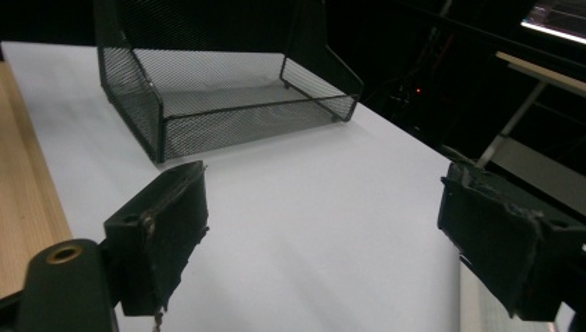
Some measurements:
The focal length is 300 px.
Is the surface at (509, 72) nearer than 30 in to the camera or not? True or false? false
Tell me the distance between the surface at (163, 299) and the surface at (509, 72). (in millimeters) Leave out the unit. 1869
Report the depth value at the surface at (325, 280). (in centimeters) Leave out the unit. 24.4
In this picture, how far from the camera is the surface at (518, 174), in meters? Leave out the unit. 1.698
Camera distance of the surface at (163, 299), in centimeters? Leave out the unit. 6.8
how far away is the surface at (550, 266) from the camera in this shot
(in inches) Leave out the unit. 2.4
